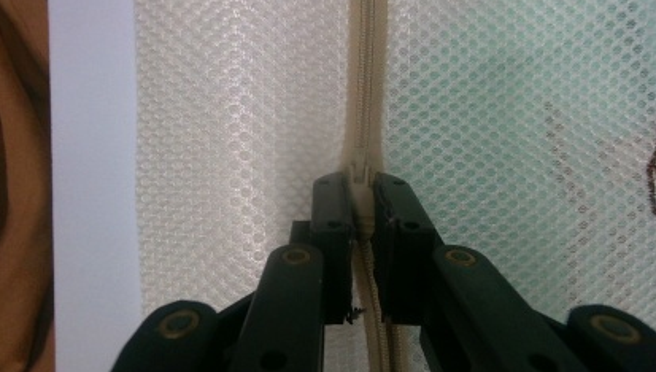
Query: Is the zipper slider at (361, 183) nearer to the camera than the spot at (15, 151), or the other way round?
Result: The zipper slider at (361, 183) is the nearer one.
Query: How far is the spot at (80, 191) from me, looking through this camera?
Result: 12.6 cm, roughly.
Query: If you measured from the camera, how much farther would the spot at (126, 212) be than the spot at (409, 291)?
Result: The spot at (126, 212) sits 4.9 cm further back.
Query: Could you check if the spot at (370, 24) is closer to the camera than 20 cm?
Result: Yes
